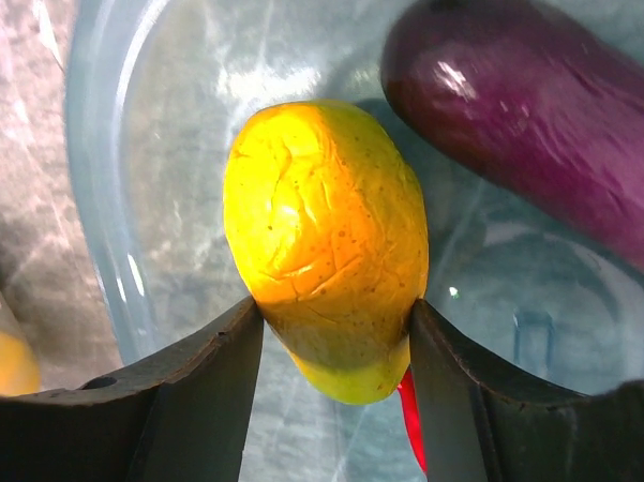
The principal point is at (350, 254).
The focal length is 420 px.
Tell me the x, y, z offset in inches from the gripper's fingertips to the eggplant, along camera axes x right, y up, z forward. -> (1.7, 2.4, -1.9)
